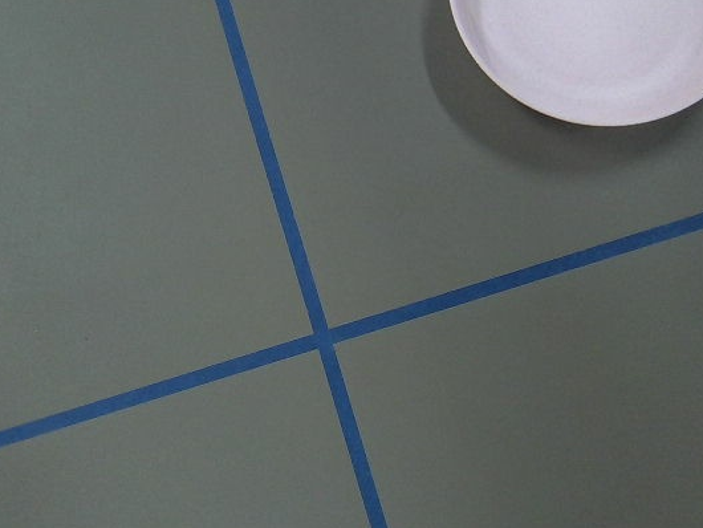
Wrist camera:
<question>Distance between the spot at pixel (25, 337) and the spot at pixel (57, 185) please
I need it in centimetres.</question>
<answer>10.7 cm</answer>
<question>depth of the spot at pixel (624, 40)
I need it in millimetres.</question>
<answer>417 mm</answer>
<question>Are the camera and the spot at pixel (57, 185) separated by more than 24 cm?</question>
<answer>yes</answer>
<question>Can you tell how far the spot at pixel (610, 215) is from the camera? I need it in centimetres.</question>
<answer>40.7 cm</answer>
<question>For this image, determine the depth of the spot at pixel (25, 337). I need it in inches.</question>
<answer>16.5 in</answer>
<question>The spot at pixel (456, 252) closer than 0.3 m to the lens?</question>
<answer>no</answer>
